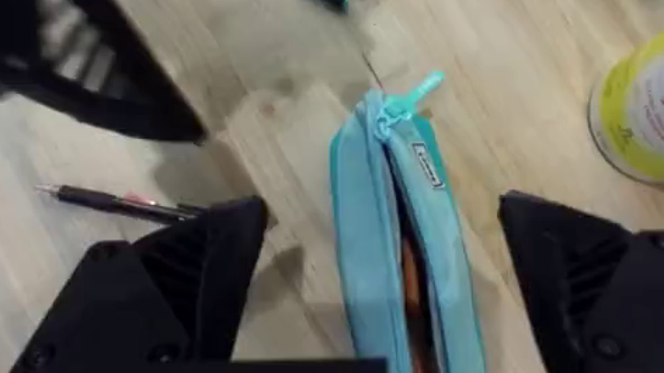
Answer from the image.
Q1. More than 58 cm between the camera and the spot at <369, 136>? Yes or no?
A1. no

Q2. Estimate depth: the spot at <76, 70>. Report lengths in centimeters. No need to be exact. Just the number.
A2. 15

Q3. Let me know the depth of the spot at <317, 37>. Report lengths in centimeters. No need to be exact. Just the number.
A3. 39

